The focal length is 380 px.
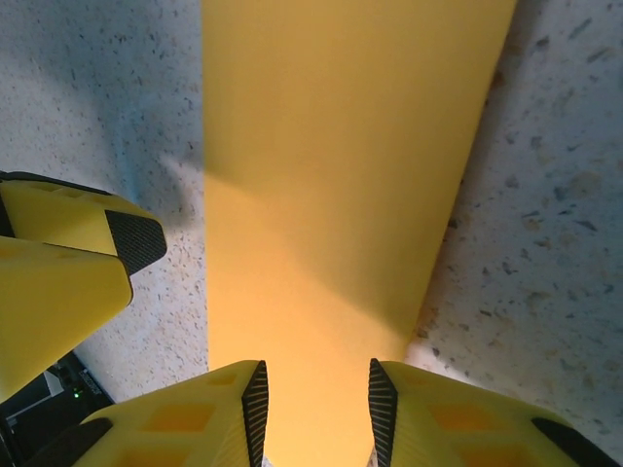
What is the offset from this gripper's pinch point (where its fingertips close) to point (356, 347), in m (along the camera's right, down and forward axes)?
(0.012, -0.001, 0.023)

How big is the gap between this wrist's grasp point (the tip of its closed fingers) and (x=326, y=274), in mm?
32

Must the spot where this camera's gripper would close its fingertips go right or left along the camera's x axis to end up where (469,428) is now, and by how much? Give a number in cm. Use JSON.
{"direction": "right", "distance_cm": 2.4}

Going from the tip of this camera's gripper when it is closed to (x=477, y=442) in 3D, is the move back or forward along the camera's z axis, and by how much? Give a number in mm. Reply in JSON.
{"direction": "back", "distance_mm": 37}

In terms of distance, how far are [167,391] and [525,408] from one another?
65mm

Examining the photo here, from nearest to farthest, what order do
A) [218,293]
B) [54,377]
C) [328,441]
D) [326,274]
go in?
[326,274] < [328,441] < [218,293] < [54,377]

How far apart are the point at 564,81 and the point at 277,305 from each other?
10.4cm

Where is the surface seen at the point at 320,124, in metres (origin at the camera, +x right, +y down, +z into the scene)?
(0.002, -0.030, 0.100)

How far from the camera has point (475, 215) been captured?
81 mm

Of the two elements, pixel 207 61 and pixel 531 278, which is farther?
pixel 207 61

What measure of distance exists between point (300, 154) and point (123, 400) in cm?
33.6

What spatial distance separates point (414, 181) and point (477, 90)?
0.075 feet

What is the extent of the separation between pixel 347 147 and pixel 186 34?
0.07m

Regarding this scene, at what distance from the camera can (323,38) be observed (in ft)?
0.30

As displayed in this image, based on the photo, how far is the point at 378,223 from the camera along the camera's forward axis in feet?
0.32

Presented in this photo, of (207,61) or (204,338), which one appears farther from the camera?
(204,338)

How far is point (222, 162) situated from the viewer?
0.13m

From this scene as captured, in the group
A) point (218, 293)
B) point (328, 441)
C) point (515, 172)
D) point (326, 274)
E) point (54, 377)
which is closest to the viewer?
point (515, 172)

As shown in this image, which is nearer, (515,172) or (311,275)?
(515,172)

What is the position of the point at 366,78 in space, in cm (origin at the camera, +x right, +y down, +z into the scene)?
(1.2, -3.7, 8.8)

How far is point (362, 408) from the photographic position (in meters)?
0.12

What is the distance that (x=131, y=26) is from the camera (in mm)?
147

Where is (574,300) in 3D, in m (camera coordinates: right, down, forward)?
(0.051, 0.012, 0.073)

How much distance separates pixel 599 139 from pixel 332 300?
0.252 feet

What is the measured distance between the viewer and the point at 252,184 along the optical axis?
12.7 cm

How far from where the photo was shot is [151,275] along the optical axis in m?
0.21

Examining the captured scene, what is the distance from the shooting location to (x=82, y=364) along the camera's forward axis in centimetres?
41.7
